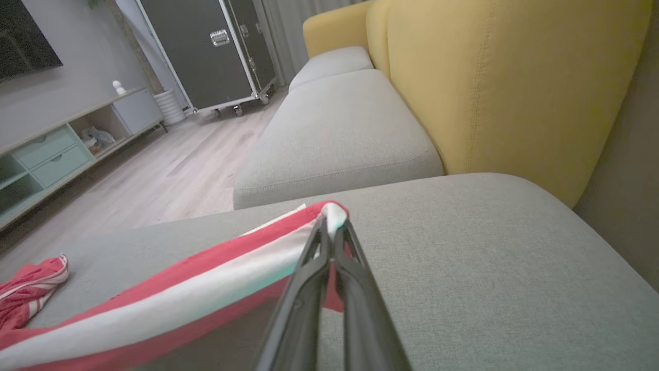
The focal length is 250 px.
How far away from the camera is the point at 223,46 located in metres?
2.196

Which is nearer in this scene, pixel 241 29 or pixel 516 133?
pixel 516 133

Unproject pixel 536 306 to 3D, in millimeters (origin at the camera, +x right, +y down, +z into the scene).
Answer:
(205, 99, 244)

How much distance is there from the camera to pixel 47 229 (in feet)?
5.052

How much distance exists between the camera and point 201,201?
1.362m

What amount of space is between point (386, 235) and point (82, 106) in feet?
10.221

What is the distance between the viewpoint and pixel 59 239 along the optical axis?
1395 mm

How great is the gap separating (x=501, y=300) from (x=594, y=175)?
1.783 ft

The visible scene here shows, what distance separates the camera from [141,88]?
2.464 meters

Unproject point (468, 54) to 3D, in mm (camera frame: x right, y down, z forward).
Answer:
(253, -276, 453)

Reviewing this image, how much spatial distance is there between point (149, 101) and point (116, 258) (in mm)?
2804

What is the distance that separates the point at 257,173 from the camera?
677 millimetres

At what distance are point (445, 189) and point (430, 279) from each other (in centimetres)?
19.4

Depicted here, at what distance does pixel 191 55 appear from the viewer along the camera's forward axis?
7.354 ft

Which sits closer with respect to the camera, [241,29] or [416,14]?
[416,14]

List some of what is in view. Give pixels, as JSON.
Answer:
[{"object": "shorts", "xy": [155, 304]}]

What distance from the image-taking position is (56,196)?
1987 millimetres

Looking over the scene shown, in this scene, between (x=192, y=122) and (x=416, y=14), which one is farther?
(x=192, y=122)
